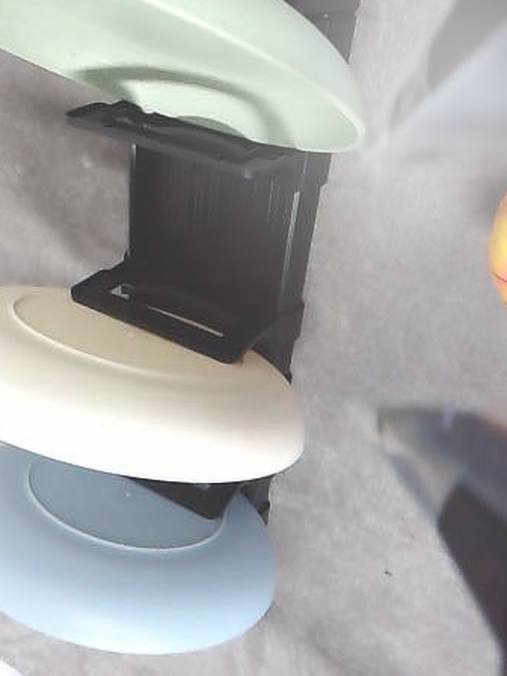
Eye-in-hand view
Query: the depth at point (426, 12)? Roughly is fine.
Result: around 29 centimeters
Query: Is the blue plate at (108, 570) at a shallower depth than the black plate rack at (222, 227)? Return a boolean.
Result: true
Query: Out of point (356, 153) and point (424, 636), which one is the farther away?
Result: point (424, 636)
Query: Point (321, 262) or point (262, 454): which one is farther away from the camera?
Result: point (321, 262)
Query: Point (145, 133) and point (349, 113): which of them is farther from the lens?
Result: point (145, 133)
